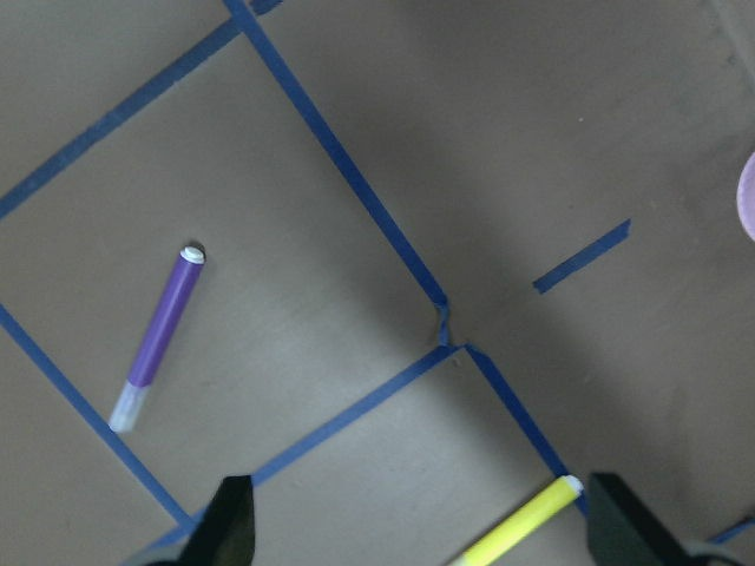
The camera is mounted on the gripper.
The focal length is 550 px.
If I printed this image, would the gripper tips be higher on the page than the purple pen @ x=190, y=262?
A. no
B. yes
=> A. no
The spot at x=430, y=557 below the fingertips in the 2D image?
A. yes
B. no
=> A. yes
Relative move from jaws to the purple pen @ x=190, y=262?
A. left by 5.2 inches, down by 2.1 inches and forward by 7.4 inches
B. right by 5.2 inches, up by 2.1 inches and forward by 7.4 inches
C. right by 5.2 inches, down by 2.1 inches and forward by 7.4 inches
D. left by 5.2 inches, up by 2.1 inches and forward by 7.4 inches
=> D. left by 5.2 inches, up by 2.1 inches and forward by 7.4 inches
